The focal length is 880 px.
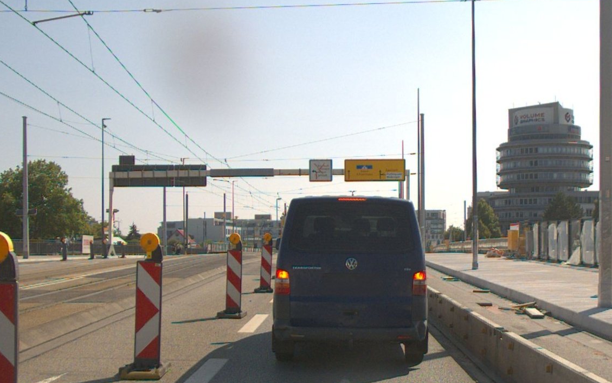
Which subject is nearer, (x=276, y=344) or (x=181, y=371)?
(x=181, y=371)

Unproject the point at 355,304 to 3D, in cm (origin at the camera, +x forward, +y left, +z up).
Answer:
(985, -55, -122)

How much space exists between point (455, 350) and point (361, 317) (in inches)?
97.6

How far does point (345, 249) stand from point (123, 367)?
2.79 meters

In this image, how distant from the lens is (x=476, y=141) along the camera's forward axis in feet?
115

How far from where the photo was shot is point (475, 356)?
36.1ft

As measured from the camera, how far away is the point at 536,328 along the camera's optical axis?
14758 mm

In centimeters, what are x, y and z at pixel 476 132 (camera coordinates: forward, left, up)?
(3507, -686, 227)

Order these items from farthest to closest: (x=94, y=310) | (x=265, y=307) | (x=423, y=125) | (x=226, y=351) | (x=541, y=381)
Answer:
(x=423, y=125) > (x=265, y=307) > (x=94, y=310) > (x=226, y=351) > (x=541, y=381)

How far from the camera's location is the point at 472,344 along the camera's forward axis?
37.7ft

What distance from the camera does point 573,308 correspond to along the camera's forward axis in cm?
1671

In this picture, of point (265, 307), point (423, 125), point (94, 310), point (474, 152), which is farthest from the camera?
point (423, 125)

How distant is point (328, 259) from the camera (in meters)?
9.93

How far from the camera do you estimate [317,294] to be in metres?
9.95

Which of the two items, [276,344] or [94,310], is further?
[94,310]

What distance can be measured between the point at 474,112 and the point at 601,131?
1814cm

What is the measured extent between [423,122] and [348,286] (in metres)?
53.7

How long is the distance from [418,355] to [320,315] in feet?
4.72

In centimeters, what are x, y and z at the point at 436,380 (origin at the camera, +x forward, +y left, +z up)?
(927, -140, -193)

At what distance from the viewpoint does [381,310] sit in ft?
32.4

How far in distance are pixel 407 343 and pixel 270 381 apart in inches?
76.1

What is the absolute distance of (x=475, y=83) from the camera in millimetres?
35159

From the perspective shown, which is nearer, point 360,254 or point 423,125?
point 360,254
